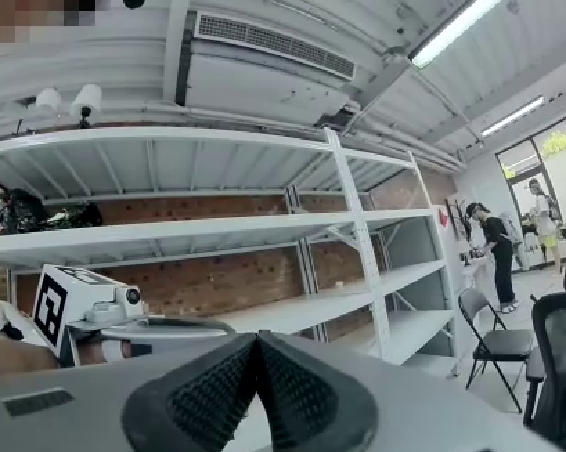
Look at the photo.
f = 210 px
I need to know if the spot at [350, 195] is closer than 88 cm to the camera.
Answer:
no
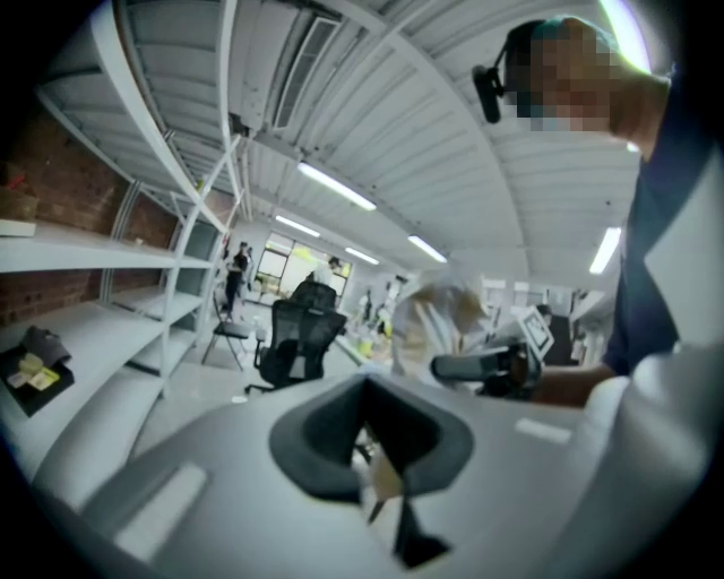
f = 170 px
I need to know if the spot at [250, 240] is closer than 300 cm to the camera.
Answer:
no
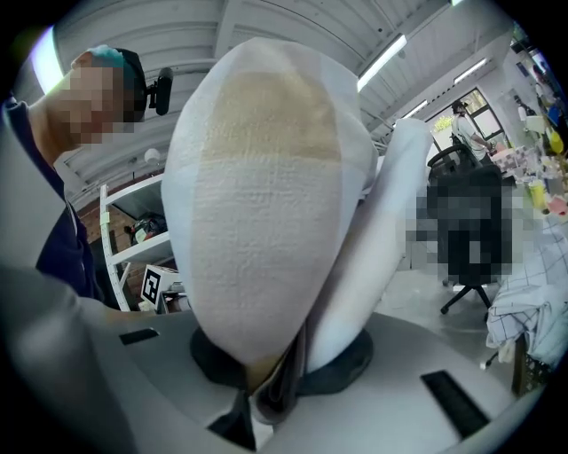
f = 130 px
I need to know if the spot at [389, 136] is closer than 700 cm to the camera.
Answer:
yes
